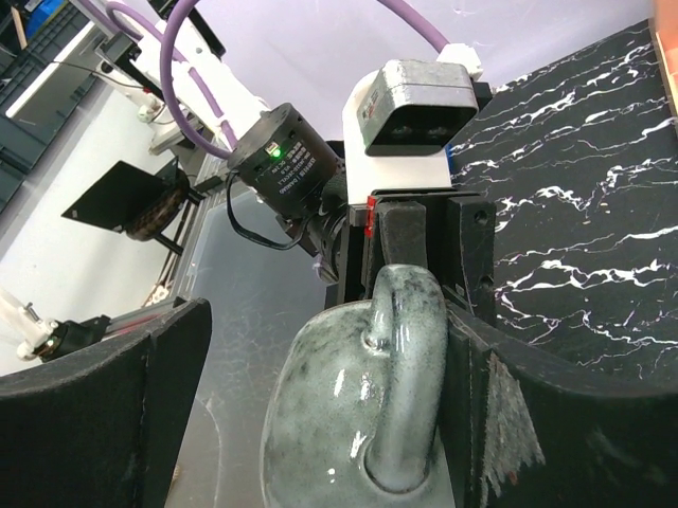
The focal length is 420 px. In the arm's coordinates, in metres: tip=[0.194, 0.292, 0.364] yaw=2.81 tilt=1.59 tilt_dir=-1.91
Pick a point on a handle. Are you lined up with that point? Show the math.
Handle: pixel (408, 323)
Going straight down, the gripper lands at: (339, 322)
Error right in the image: about 0.037 m
Error up in the image: about -0.025 m
Image right, in the arm's axes = (cos(yaw), sin(yaw)) = (cos(2.81), sin(2.81)) = (-0.946, 0.326)
Image up, in the arm's axes = (-sin(yaw), cos(yaw)) = (-0.326, -0.946)
Move = error right * image right + error up * image up = 0.037 * (-0.946, 0.326) + (-0.025) * (-0.326, -0.946) = (-0.027, 0.036) m
Target = tip + move = (0.194, 0.292) + (-0.027, 0.036) = (0.167, 0.328) m
Distance to move = sqrt((-0.027)^2 + 0.036^2) = 0.045 m
Lined up (within 0.02 m)? 0.045 >= 0.02, so no
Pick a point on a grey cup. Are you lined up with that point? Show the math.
Grey cup: pixel (350, 439)
Going straight down, the gripper lands at: (339, 322)
Error right in the image: about 0.005 m
Error up in the image: about -0.044 m
Image right, in the arm's axes = (cos(yaw), sin(yaw)) = (cos(2.81), sin(2.81)) = (-0.946, 0.326)
Image up, in the arm's axes = (-sin(yaw), cos(yaw)) = (-0.326, -0.946)
Move = error right * image right + error up * image up = 0.005 * (-0.946, 0.326) + (-0.044) * (-0.326, -0.946) = (0.010, 0.043) m
Target = tip + move = (0.194, 0.292) + (0.010, 0.043) = (0.204, 0.335) m
Distance to move = sqrt(0.010^2 + 0.043^2) = 0.044 m
Lined up (within 0.02 m)? 0.044 >= 0.02, so no
